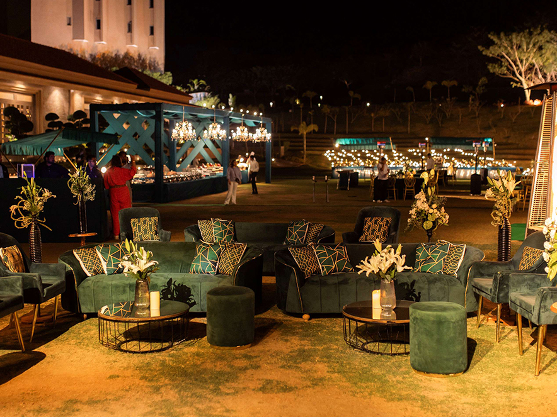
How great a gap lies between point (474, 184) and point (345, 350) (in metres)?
17.2

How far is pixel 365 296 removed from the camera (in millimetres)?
6213

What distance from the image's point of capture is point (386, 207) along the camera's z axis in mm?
8159

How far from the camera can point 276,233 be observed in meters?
8.02

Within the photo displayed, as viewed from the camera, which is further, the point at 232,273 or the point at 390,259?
the point at 232,273

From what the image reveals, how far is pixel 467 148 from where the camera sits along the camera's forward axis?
1529 inches

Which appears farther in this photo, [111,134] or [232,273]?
[111,134]

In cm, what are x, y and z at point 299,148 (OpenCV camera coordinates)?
(155, -448, 4358)

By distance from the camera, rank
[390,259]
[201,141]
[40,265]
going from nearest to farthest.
[390,259] < [40,265] < [201,141]

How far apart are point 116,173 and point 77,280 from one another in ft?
15.2

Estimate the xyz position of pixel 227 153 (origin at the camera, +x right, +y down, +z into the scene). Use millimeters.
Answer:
(-2120, -2312, 24389)

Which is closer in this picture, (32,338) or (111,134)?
(32,338)

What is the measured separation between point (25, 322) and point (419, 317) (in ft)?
13.5

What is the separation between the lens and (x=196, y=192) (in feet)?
67.5

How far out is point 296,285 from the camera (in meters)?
6.22

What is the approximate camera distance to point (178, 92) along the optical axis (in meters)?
32.7

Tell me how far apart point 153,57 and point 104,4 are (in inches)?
225

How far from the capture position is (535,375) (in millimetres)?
4739

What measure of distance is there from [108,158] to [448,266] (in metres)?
15.5

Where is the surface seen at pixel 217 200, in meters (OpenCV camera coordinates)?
(-2.02, -0.27, 19.16)

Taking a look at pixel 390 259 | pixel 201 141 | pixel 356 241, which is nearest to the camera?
pixel 390 259

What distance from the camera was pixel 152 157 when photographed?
69.3 ft

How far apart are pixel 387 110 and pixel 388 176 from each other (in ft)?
102
